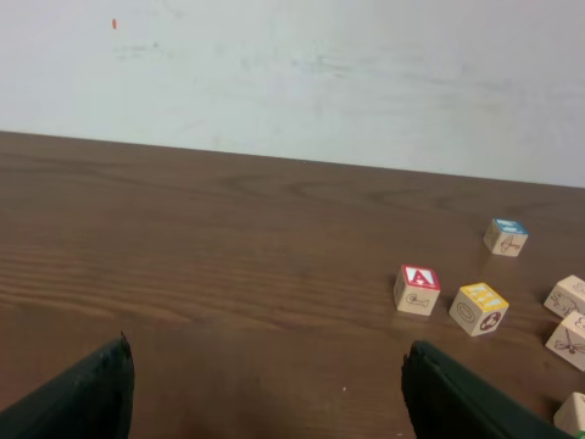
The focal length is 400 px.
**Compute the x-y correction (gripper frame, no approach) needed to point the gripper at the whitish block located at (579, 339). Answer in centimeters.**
right: 24.5 and down: 14.8

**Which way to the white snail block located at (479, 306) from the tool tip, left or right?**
right

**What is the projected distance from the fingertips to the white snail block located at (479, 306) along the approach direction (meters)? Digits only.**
0.189

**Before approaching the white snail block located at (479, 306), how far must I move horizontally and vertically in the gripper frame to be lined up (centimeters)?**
right: 17.2 and down: 13.3

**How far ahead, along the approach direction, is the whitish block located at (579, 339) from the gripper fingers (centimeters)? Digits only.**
16.6

